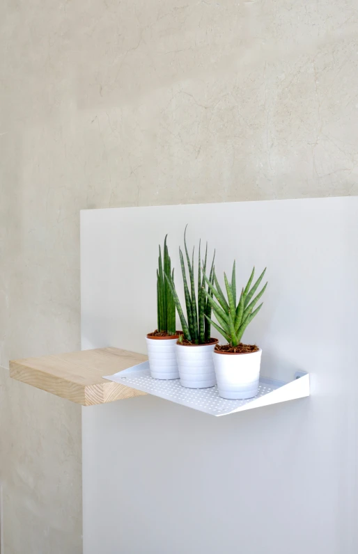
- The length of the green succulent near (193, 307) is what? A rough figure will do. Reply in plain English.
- Probably 0.2 meters.
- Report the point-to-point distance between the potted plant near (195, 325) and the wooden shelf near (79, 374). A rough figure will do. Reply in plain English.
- Just about 0.3 meters.
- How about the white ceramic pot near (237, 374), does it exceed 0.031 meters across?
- Yes
